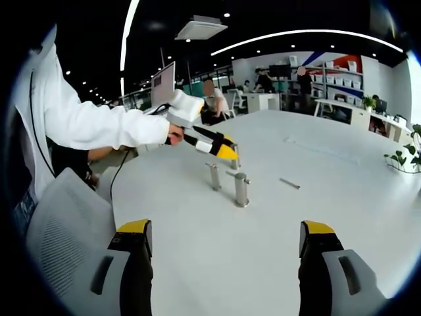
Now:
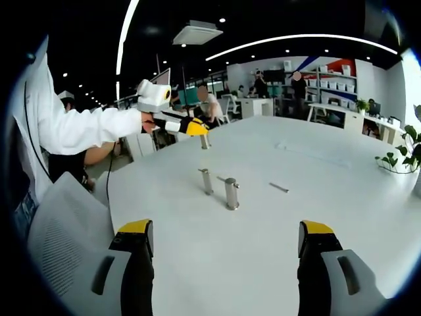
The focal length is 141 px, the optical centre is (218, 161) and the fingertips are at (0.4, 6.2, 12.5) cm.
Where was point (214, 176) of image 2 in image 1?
[222, 171]
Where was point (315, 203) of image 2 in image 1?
[325, 201]
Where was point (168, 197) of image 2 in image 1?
[173, 193]
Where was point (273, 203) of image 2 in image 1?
[284, 199]
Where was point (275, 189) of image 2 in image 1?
[286, 185]
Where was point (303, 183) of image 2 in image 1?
[313, 179]
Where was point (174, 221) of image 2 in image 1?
[180, 218]
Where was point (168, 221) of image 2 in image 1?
[173, 218]
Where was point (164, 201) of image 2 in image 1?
[170, 197]
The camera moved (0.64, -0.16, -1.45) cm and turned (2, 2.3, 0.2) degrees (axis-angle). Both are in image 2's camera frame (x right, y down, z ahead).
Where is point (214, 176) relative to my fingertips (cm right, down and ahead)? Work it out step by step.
Match in image 1: (222, 171)
Lens distortion: small
Without the rotation = (222, 171) rotated by (-2, -2.3, -0.2) degrees = (216, 176)
Shift in x = 216 − 214 = 2 px, too small to triangulate
Depth by eye ≈ 38.0 cm
Right of the camera ≈ -1.2 cm
Down from the camera ≈ 4.2 cm
Offset = (right, down, depth) − fingertips = (-1.2, 4.2, 38.0) − (0.4, 6.2, 12.5) = (-1.6, -2.0, 25.5) cm
Is that point where the fingertips would close? no
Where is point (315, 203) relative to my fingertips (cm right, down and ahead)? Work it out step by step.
Match in image 1: (325, 201)
Lens distortion: too large to triangulate
Depth by eye ≈ 23.0 cm
Right of the camera ≈ 20.1 cm
Down from the camera ≈ 8.7 cm
Offset = (right, down, depth) − fingertips = (20.1, 8.7, 23.0) − (0.4, 6.2, 12.5) = (19.7, 2.5, 10.5) cm
Is that point where the fingertips would close? no
